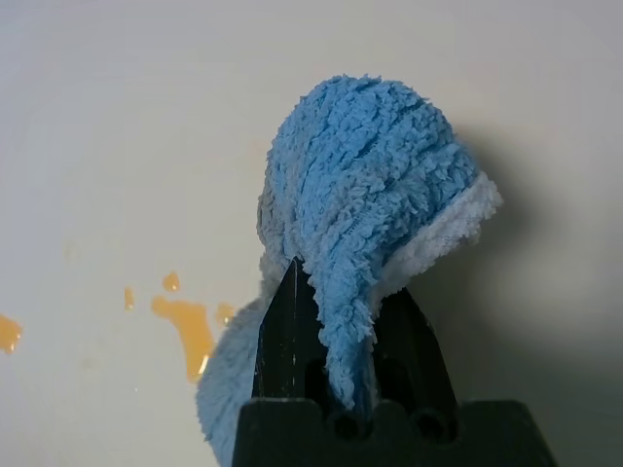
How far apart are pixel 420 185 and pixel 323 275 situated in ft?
0.10

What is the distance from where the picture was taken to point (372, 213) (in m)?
0.09

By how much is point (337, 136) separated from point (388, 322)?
4.7 centimetres

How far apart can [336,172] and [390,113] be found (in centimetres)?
2.0

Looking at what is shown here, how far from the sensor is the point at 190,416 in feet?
0.58

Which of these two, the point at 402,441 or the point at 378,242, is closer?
the point at 402,441

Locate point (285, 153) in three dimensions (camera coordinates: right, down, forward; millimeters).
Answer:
(-6, -24, 115)

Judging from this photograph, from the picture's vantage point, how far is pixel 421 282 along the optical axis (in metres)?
0.15

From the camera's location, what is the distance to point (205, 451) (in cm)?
16.5

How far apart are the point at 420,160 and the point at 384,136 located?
1.0 cm

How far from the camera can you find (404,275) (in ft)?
0.30

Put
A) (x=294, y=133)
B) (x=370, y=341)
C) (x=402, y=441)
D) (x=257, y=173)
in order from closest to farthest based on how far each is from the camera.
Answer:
1. (x=402, y=441)
2. (x=370, y=341)
3. (x=294, y=133)
4. (x=257, y=173)

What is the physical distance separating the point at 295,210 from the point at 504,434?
0.07 metres

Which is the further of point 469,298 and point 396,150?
point 469,298

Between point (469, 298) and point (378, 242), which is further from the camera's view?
point (469, 298)

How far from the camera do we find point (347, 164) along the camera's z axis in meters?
0.09

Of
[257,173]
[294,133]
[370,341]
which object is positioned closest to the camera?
[370,341]

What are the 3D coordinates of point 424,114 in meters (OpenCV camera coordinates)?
(0.029, -0.029, 0.093)

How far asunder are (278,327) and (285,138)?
0.06m

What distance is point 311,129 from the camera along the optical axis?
10.3 cm

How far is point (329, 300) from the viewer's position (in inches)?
3.22

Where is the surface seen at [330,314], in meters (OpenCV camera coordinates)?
(0.005, 0.017, 0.081)

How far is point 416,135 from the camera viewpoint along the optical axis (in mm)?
90
